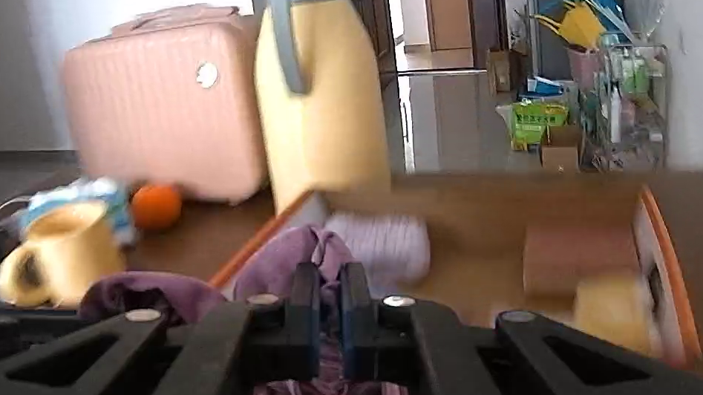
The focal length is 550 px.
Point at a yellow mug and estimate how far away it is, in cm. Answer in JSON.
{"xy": [67, 251], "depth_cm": 50.0}
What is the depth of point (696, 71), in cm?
146.9
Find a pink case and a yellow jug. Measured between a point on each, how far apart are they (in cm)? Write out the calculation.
Pink case: at (162, 93), depth ≈ 68.2 cm
Yellow jug: at (315, 60), depth ≈ 56.3 cm
Offset across the image ≈ 19.9 cm
Depth offset = 68.2 - 56.3 = 11.9 cm
Distance = sqrt(offset across the image^2 + depth offset^2) = sqrt(19.9^2 + 11.9^2) = 23.2 cm
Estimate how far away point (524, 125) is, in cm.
266.6
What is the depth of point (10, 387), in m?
0.064
